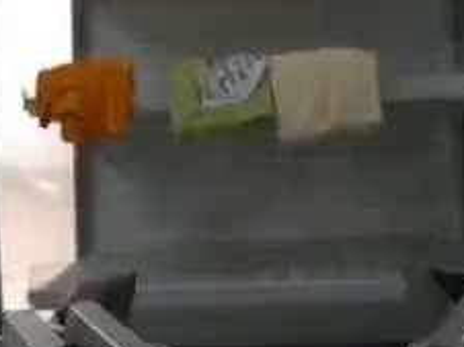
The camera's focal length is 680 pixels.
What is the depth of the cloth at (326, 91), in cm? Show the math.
Real span ~ 18.7 cm
Edges: (275, 98), (379, 85)
Span in pixels = sqrt((379 - 275)**2 + (98 - 85)**2) = 105 px
Depth = focal length * real span / span in pixels = 680 * 18.7 / 105 = 121.1 cm
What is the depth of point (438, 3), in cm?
158.7
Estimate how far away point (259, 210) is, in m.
1.611
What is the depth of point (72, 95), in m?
1.250
